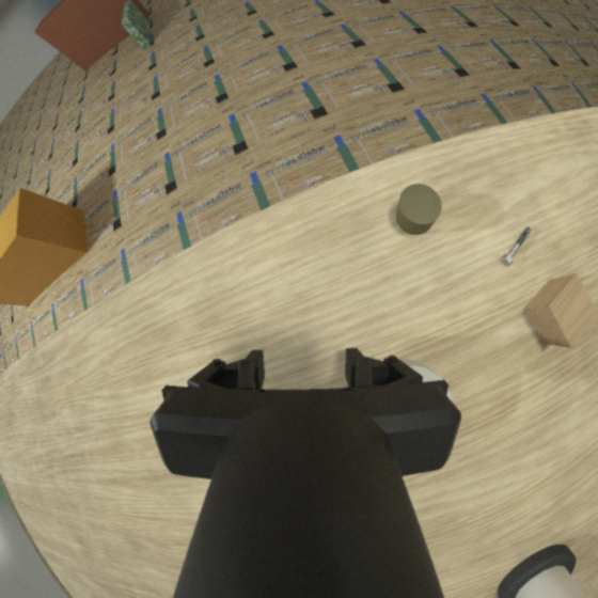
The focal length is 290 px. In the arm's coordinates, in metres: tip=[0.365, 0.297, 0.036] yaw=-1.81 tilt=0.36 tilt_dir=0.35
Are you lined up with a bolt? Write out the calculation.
Bolt: at (515, 248)
Going straight down, the gripper lands at: (314, 355)
Offset right in the picture: about 0.148 m
Offset up in the picture: about 0.070 m
Picture right, in the arm's axes = (cos(yaw), sin(yaw)) = (cos(-1.81), sin(-1.81)) = (-0.237, -0.972)
Picture up, in the arm's axes = (-sin(yaw), cos(yaw)) = (0.972, -0.237)
Move = offset right * picture right + offset up * picture up = 0.148 * (-0.237, -0.972) + 0.070 * (0.972, -0.237) = (0.033, -0.160) m
Goal = tip + move = (0.365, 0.297) + (0.033, -0.160) = (0.398, 0.137) m
Distance to move = sqrt(0.033^2 + (-0.160)^2) = 0.163 m
Lined up (within 0.02 m)? 0.163 >= 0.02, so no
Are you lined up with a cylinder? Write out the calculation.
Cylinder: at (418, 208)
Going straight down, the gripper lands at: (314, 355)
Offset right in the picture: about 0.071 m
Offset up in the picture: about 0.092 m
Picture right, in the arm's axes = (cos(yaw), sin(yaw)) = (cos(-1.81), sin(-1.81)) = (-0.237, -0.972)
Picture up, in the arm's axes = (-sin(yaw), cos(yaw)) = (0.972, -0.237)
Move = offset right * picture right + offset up * picture up = 0.071 * (-0.237, -0.972) + 0.092 * (0.972, -0.237) = (0.073, -0.091) m
Goal = tip + move = (0.365, 0.297) + (0.073, -0.091) = (0.438, 0.206) m
Distance to move = sqrt(0.073^2 + (-0.091)^2) = 0.117 m
Lined up (within 0.02 m)? 0.117 >= 0.02, so no
